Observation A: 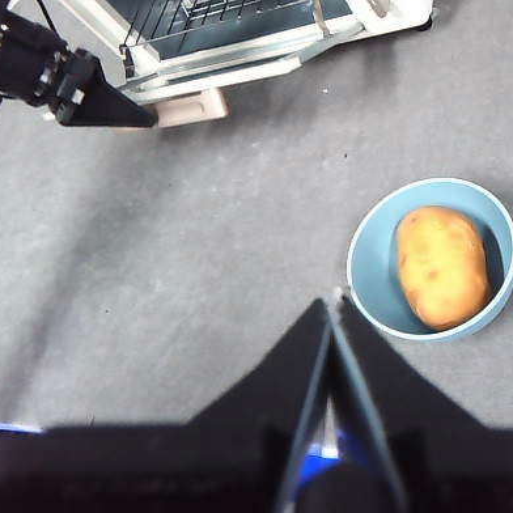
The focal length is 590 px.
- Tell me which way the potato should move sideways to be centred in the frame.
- Left.
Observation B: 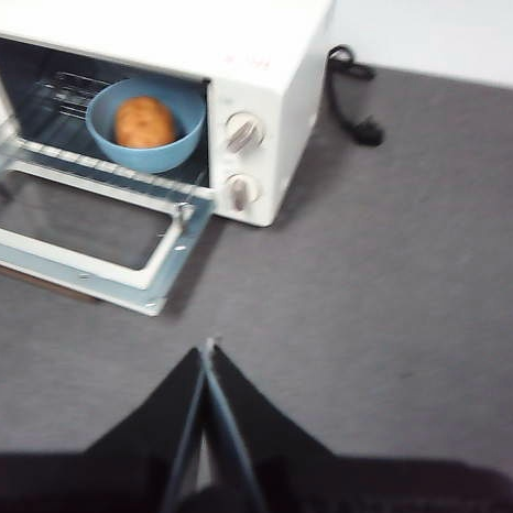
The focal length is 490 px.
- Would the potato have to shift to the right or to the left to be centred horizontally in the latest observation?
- Right.
